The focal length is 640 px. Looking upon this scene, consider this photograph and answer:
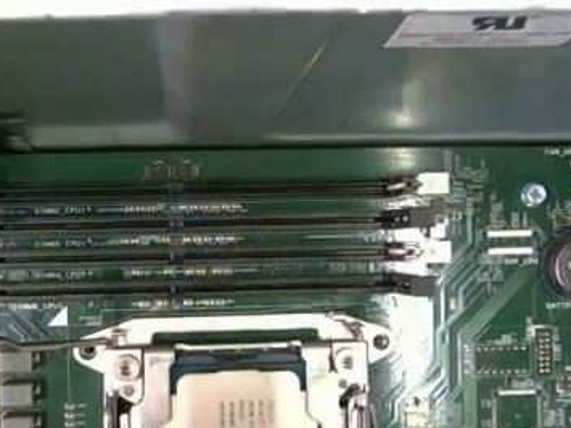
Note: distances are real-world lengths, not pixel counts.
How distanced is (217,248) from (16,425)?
83 millimetres

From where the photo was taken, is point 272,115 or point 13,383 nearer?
point 272,115

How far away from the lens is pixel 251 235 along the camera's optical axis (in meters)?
0.204

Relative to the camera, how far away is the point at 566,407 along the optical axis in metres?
0.219

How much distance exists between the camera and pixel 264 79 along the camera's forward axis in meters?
0.131

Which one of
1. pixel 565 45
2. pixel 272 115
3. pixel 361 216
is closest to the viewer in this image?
pixel 565 45

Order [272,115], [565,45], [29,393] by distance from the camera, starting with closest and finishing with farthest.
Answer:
[565,45], [272,115], [29,393]

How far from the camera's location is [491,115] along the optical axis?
176mm

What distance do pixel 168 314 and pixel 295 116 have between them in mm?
76

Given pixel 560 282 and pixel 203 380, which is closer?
pixel 203 380

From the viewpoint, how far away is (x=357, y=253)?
0.208 m

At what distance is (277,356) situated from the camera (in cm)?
19.9

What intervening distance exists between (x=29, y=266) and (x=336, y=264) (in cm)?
9.7

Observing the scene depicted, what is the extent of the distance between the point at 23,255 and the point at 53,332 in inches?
1.04

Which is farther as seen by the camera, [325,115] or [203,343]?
[203,343]

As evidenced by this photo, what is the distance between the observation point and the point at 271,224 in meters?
0.204

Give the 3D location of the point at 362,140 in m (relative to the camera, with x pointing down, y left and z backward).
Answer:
(-0.023, -0.024, -0.207)

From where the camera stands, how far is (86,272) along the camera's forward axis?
0.641ft

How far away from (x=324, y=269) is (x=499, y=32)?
11.2 cm

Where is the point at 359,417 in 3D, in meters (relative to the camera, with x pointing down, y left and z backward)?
(0.064, -0.023, -0.202)

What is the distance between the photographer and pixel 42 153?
0.645 feet

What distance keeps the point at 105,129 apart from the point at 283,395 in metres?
0.097

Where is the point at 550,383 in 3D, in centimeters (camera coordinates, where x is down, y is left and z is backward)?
(5.6, -8.7, -21.9)
